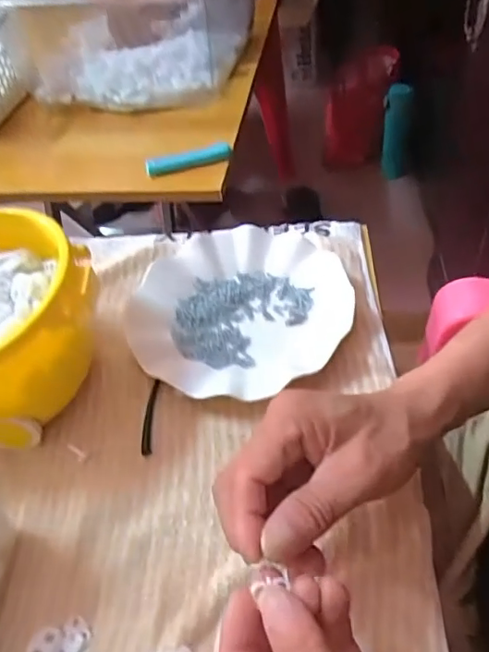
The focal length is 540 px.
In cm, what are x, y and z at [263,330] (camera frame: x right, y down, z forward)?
(1.7, 0.4, 44.9)

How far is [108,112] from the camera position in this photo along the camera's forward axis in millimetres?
741

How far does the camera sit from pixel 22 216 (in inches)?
16.76

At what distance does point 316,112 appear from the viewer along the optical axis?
126.4 cm

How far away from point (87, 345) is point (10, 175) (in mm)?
452

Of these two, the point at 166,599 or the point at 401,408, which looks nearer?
the point at 401,408

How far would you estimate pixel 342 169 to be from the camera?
4.797ft

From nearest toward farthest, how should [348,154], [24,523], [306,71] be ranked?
[24,523] < [348,154] < [306,71]

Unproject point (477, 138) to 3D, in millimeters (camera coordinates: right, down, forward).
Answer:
(649, -520, 1501)

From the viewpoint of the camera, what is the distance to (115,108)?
0.736 m

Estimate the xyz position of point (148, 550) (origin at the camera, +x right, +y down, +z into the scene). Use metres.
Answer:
(-0.060, 0.143, 0.336)

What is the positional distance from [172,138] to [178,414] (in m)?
0.424

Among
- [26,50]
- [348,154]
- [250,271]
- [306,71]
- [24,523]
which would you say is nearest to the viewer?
[24,523]

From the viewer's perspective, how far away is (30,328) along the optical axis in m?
0.339

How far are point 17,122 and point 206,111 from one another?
26.6cm

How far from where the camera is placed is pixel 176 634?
0.991 feet

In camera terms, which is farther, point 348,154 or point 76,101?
point 348,154

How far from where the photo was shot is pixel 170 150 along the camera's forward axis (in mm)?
696

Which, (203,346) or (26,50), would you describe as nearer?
(203,346)

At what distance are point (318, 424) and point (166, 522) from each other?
0.471 feet

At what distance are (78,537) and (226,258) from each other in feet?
0.869

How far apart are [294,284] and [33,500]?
26.4 cm

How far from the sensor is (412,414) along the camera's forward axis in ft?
0.934
